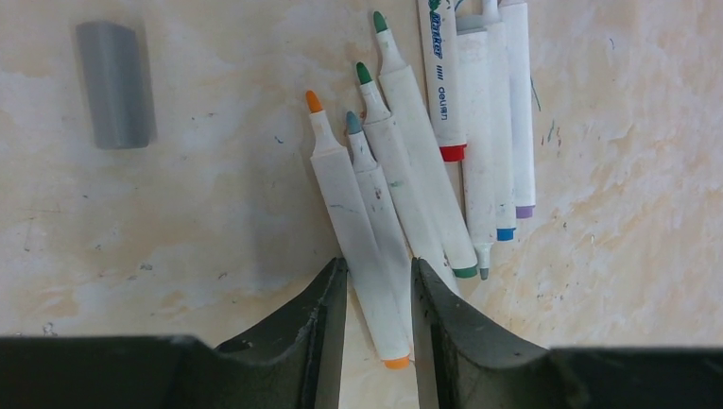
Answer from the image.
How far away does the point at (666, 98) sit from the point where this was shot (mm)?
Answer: 248 millimeters
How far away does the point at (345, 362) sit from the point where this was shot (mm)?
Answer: 162 millimeters
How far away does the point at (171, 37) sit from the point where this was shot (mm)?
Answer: 116 millimeters
